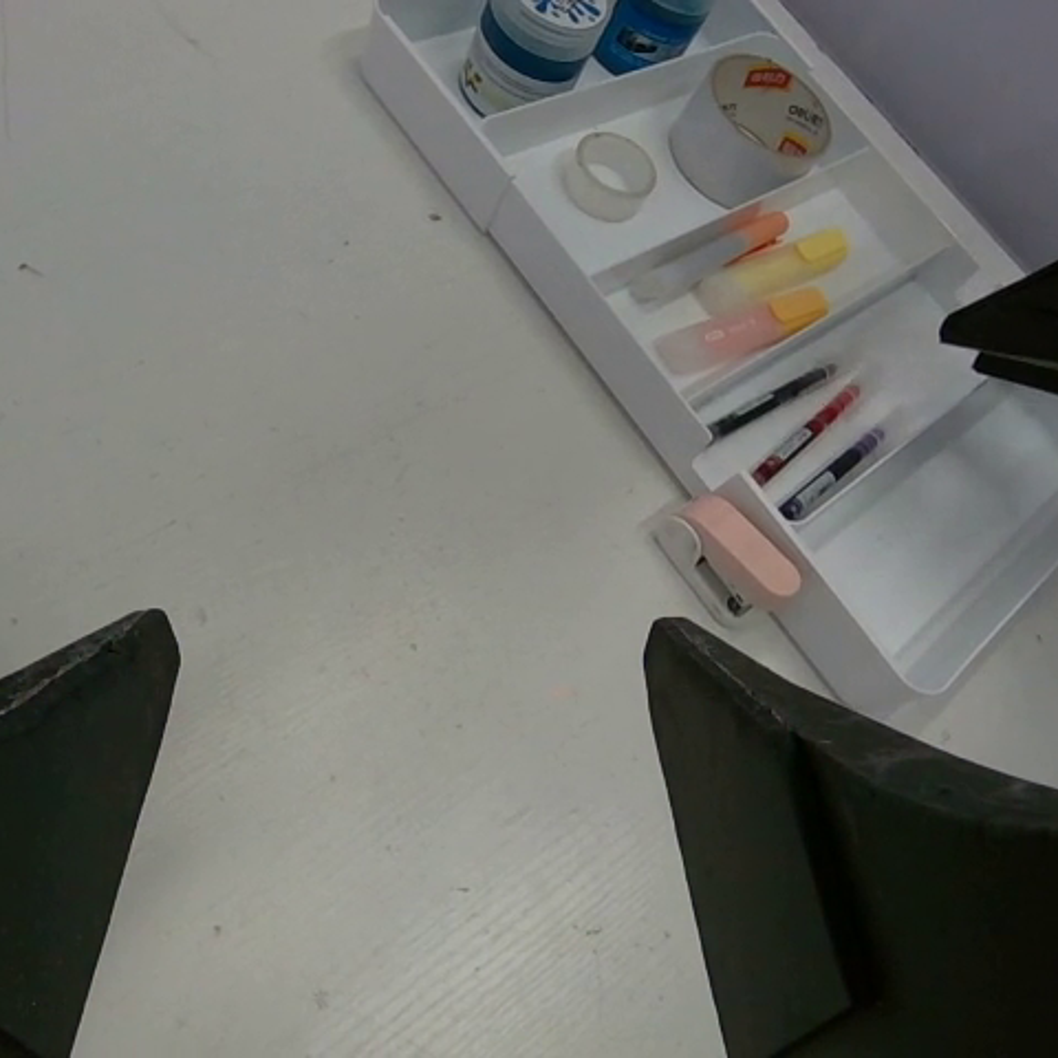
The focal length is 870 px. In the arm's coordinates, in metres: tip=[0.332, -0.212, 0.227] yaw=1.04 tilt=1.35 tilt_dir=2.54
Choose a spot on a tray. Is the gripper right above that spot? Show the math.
Tray: pixel (543, 287)
Going straight down, the gripper lands at: (263, 811)
Error right in the picture ≈ 0.119 m
Error up in the picture ≈ 0.267 m
Picture right, in the arm's axes = (cos(yaw), sin(yaw)) = (cos(1.04), sin(1.04)) = (0.506, 0.862)
Picture up, in the arm's axes = (-sin(yaw), cos(yaw)) = (-0.862, 0.506)
Move = error right × picture right + error up × picture up = 0.119 × (0.506, 0.862) + 0.267 × (-0.862, 0.506) = (-0.170, 0.238) m
New position = tip + move = (0.332, -0.212) + (-0.170, 0.238) = (0.162, 0.026) m
Distance to move = √((-0.170)² + 0.238²) = 0.292 m
Lined up (within 0.02 m)? 0.292 ≥ 0.02, so no
